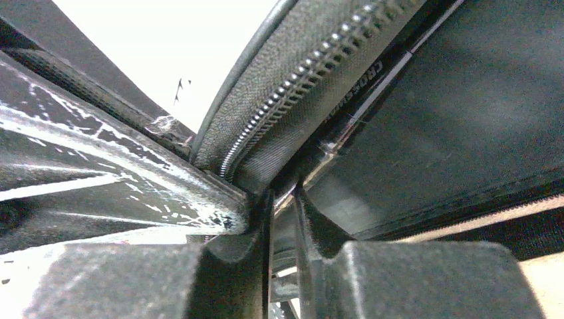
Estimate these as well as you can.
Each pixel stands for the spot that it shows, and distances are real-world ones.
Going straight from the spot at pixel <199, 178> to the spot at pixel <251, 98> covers 0.026 metres.
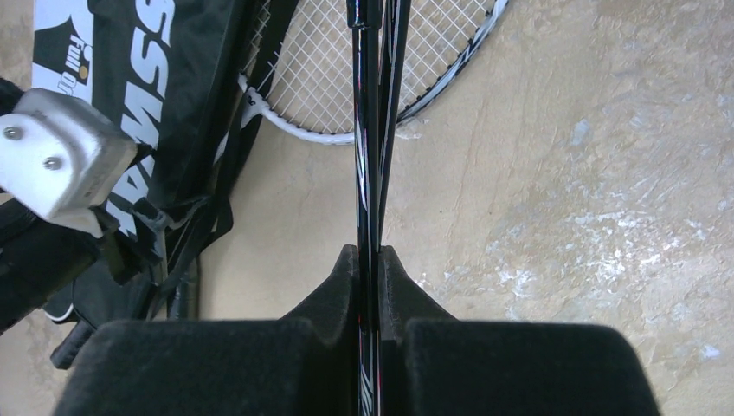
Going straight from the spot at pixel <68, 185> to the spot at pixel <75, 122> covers 0.028 metres.
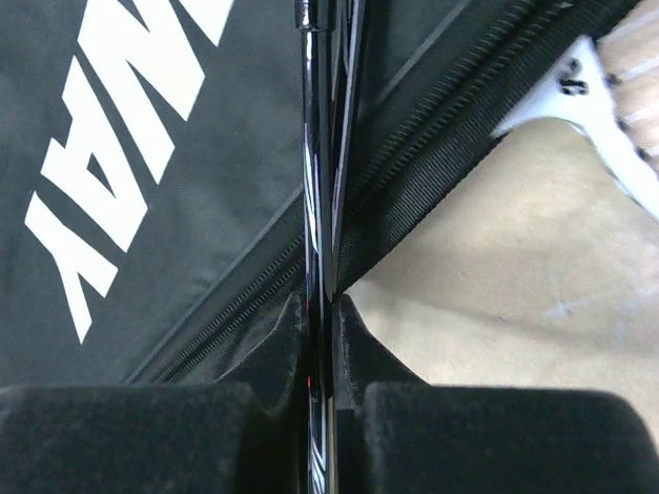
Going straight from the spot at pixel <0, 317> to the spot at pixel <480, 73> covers 0.224 metres.
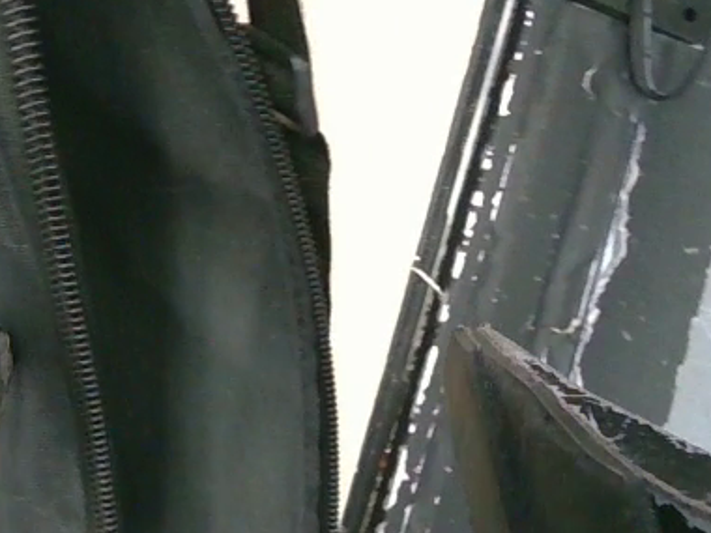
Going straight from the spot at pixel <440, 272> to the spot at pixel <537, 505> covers 0.206 metres.
